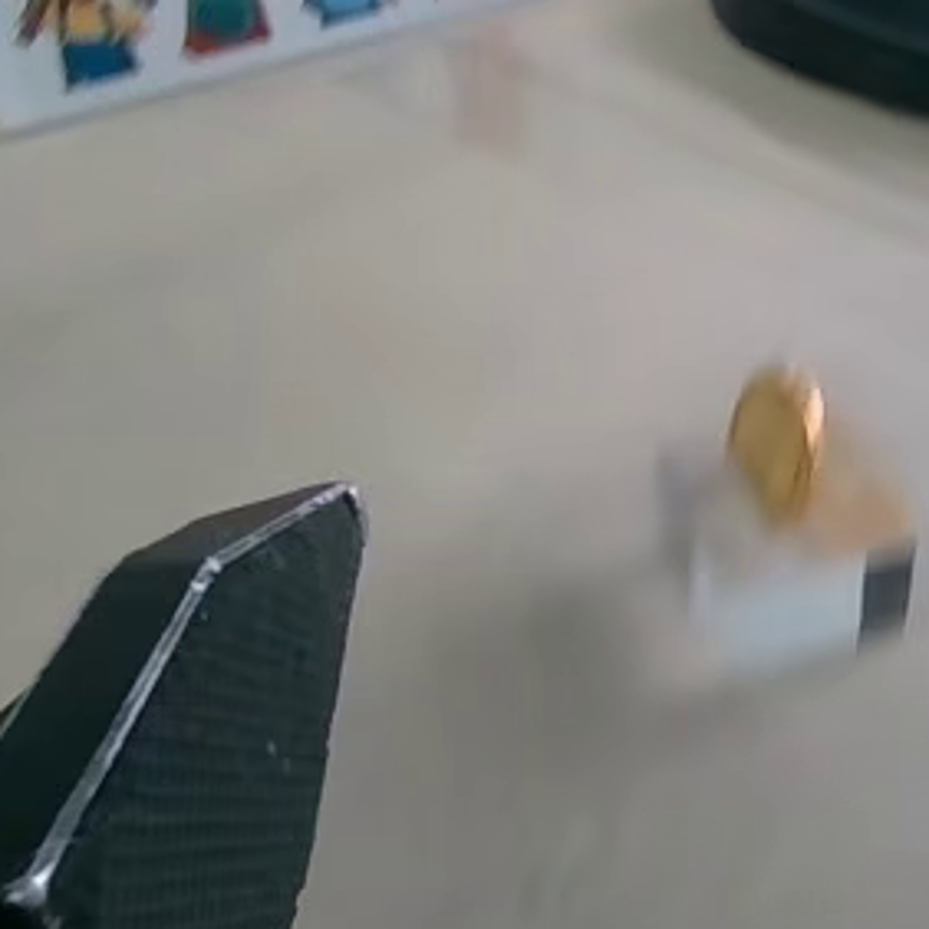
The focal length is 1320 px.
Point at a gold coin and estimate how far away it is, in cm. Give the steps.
Pixel: (779, 416)
Edges: (775, 370), (775, 518)
Apparent size = 518 - 370 = 148 px
Physical size ≈ 2.3 cm
Distance = focal length · physical size / apparent size = 1320 · 2.3 / 148 = 20.5 cm
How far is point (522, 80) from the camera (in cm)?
36.4
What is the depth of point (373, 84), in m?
0.361
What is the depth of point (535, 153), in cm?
33.0
